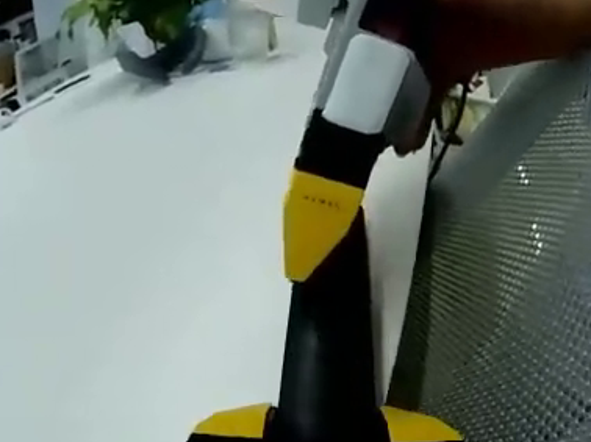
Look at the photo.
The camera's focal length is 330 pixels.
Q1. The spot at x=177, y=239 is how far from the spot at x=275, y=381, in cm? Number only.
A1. 11.7

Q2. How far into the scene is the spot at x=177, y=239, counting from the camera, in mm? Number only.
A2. 207

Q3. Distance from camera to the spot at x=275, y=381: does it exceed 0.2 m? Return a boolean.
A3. false

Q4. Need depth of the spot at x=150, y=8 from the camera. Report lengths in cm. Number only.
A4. 50.2

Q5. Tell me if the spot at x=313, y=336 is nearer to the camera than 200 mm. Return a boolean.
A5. true

